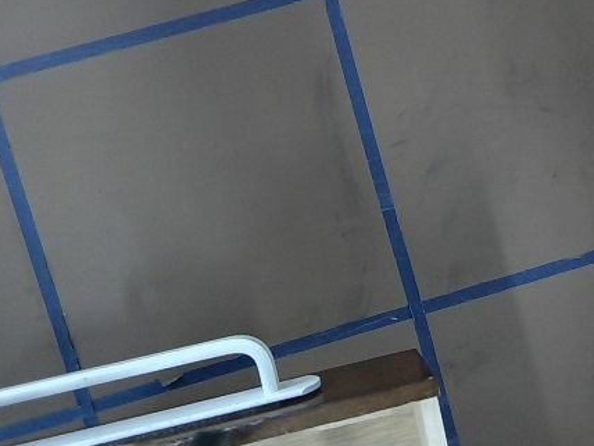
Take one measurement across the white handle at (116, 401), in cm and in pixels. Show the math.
True size: about 3.7 cm
Endpoints: (108, 364), (125, 437)
Apparent size = sqrt((125 - 108)^2 + (437 - 364)^2) = 75 px
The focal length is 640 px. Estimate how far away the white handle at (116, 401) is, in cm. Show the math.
Depth = focal length * true size / apparent size = 640 * 3.7 / 75 = 31.6 cm
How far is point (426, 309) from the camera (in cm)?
47.0
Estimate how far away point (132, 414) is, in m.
0.457
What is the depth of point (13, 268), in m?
0.441
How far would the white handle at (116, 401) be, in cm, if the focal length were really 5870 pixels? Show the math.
Depth = focal length * true size / apparent size = 5870 * 3.7 / 75 = 289.6 cm
